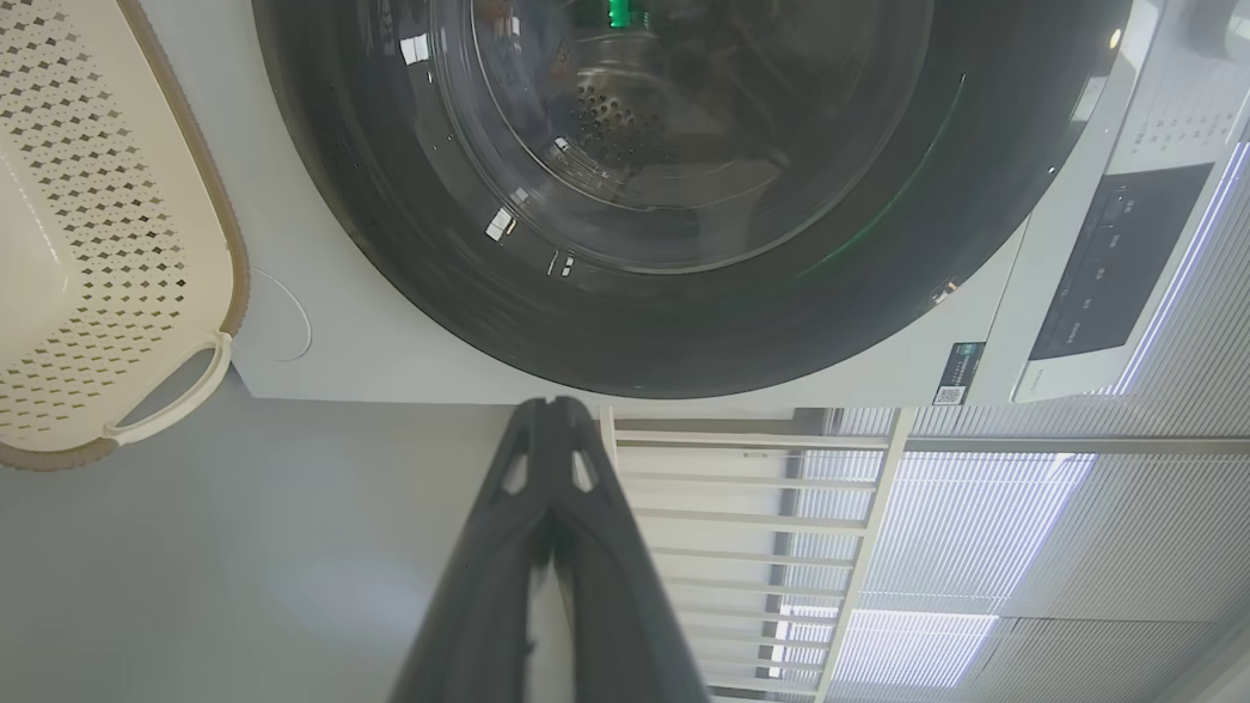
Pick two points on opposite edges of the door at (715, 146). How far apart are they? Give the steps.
Real size ≈ 45.2 cm
Edge pixels: (295, 146), (1072, 146)
Size in the image = 1072 - 295 = 777 px
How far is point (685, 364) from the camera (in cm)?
41.9
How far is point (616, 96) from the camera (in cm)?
39.2
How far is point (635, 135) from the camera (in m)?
0.403
